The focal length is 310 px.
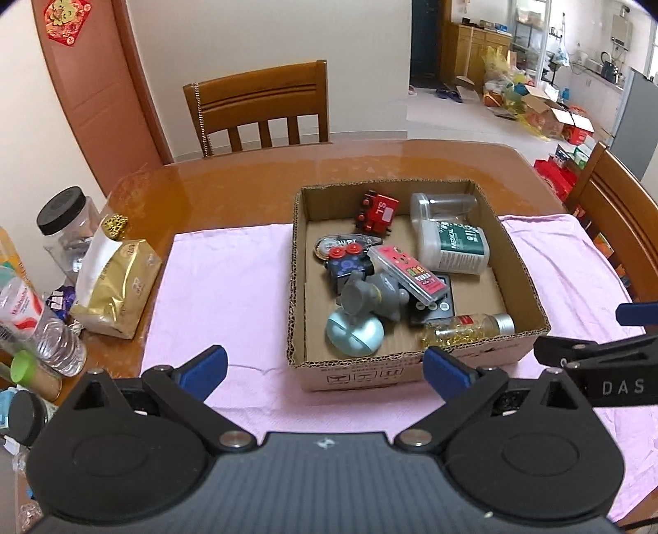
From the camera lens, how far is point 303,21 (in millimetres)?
1354

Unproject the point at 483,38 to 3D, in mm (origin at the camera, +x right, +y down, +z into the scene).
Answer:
(1810, -2727, 2339)

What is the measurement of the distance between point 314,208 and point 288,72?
20.29 inches

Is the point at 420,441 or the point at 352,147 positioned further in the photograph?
the point at 352,147

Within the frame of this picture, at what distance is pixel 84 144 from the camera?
3.582ft

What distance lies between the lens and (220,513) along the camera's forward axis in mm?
37

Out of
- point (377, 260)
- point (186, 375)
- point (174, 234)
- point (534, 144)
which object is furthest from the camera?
point (534, 144)

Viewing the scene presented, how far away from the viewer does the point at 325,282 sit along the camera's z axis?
0.36 meters

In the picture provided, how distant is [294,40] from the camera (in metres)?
1.46

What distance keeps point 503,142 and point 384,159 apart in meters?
2.29

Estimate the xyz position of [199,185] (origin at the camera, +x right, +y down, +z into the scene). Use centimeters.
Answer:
(-24.2, -17.4, 53.5)

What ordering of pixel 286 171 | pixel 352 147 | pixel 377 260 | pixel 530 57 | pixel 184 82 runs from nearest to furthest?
pixel 377 260
pixel 286 171
pixel 352 147
pixel 184 82
pixel 530 57

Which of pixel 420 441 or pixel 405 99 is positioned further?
pixel 405 99

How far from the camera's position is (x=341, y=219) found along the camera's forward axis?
0.43 metres

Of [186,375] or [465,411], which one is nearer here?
[465,411]

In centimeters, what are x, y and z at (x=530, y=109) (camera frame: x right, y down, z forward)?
(205.9, -168.7, 221.9)

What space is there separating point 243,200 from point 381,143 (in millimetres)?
313

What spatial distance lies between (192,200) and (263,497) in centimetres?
54.6

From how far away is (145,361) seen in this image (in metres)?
0.32

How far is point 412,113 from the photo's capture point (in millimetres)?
2411

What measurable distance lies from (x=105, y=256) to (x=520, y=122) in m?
3.51

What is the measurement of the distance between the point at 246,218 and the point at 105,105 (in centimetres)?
165.1

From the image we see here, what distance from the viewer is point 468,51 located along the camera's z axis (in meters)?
2.52
